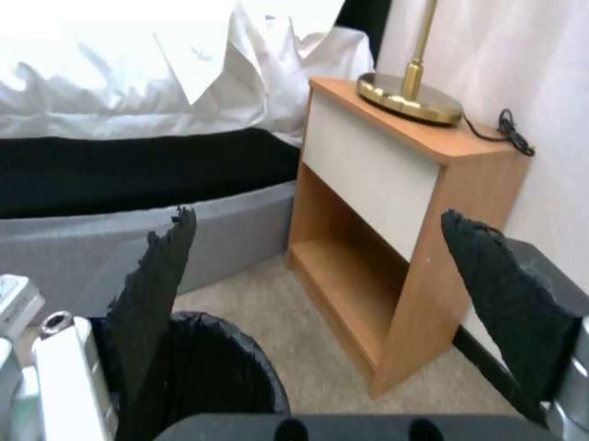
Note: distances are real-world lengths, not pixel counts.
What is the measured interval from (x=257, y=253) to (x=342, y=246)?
26.7 centimetres

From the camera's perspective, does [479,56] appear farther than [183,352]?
Yes

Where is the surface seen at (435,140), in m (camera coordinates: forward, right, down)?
(0.515, 0.243, -0.103)

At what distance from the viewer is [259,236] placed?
33.38 inches

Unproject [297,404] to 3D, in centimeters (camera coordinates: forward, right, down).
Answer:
(62.4, 0.6, 29.1)

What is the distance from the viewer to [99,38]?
50.8 cm

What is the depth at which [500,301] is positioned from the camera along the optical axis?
9.3 centimetres

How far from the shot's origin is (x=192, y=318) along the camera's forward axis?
1.284 ft

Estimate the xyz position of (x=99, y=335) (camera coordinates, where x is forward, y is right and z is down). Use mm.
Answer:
(73, -48, 22)

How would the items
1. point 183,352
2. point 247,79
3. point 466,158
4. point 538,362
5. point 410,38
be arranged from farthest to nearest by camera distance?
point 410,38 → point 247,79 → point 466,158 → point 183,352 → point 538,362

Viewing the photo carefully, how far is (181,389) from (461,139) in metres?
0.571

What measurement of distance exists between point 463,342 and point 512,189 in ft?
1.105

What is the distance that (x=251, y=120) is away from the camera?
67.1cm

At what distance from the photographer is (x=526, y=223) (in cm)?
67.0

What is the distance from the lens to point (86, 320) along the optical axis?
0.073m

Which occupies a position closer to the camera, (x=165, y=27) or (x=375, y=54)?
(x=165, y=27)

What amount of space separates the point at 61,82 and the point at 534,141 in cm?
92.6

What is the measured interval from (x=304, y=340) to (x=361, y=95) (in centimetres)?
45.9

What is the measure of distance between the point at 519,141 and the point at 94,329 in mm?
721

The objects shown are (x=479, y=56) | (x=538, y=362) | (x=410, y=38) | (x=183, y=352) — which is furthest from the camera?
(x=410, y=38)

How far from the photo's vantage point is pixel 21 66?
1.543 ft

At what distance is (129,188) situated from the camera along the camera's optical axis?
25.53 inches
